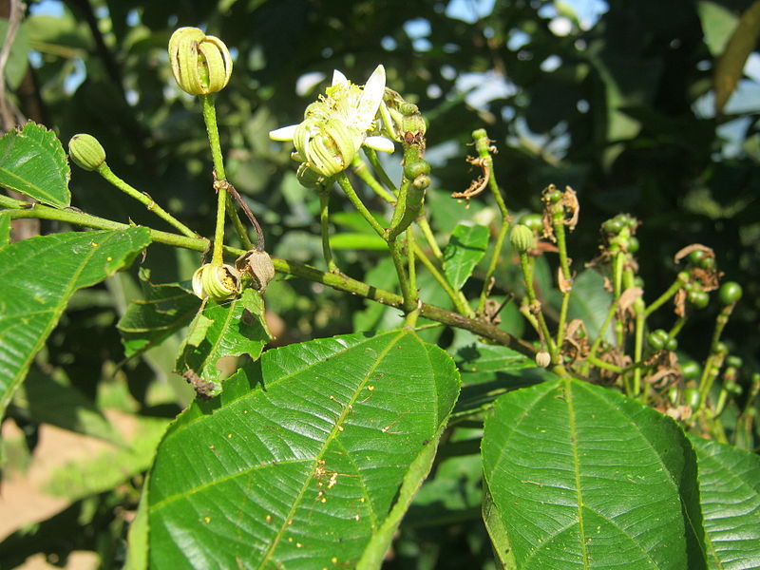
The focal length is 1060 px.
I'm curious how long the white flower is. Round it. It comes to about 3 centimetres.
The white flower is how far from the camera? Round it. It's 22 centimetres away.
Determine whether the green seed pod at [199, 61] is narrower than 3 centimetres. Yes.
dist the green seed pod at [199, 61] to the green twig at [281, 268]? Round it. It comes to 5 centimetres.
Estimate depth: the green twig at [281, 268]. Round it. Somewhere near 23 centimetres.
